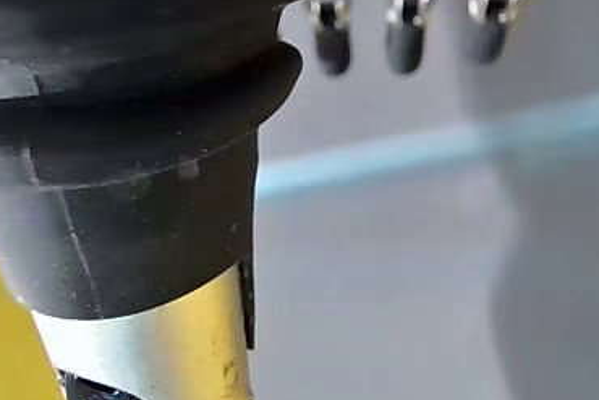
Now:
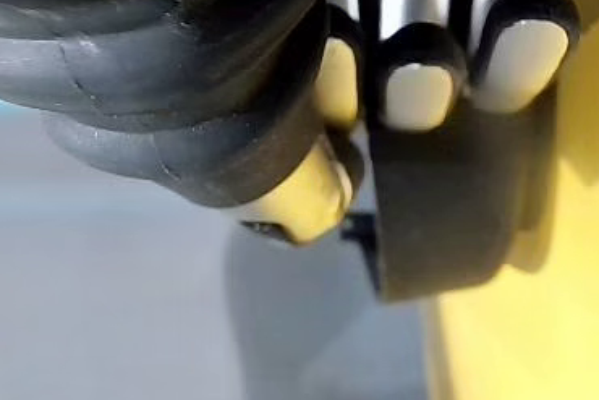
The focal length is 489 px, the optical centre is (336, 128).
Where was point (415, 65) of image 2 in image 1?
moved
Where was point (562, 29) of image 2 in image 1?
moved
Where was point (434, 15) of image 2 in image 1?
moved
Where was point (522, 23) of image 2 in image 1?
moved
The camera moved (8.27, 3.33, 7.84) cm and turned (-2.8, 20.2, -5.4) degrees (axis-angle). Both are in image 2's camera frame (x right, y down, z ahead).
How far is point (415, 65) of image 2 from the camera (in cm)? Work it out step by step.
Match in image 1: it moved, so can't triangulate
Depth ≈ 11.7 cm
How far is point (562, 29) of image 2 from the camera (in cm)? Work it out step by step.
Match in image 1: it moved, so can't triangulate
Depth ≈ 10.8 cm
